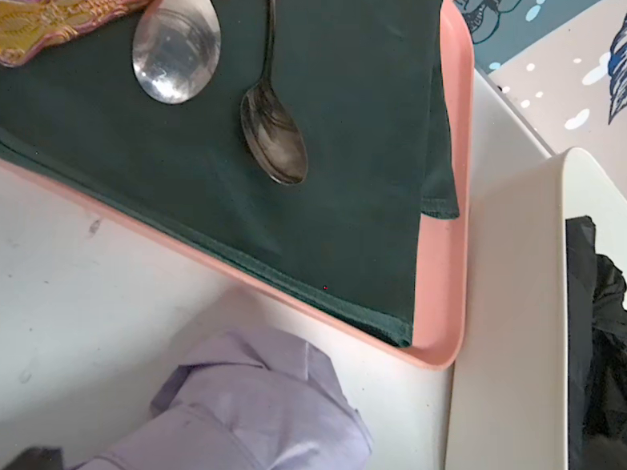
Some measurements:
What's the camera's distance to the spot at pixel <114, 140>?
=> 209 mm
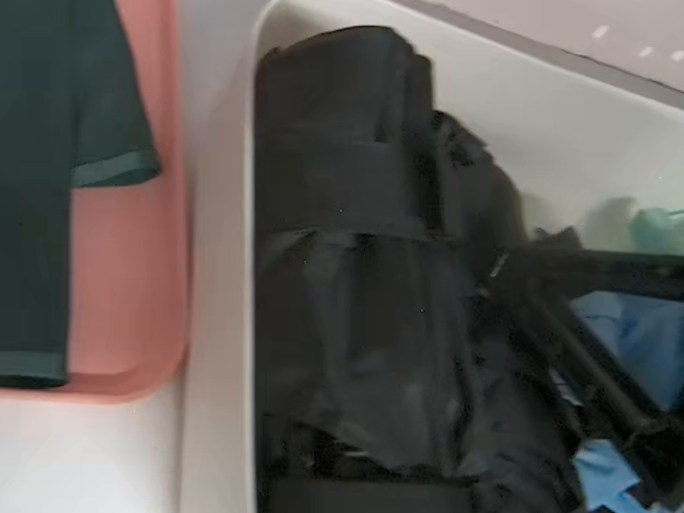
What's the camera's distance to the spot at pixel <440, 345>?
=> 207 mm
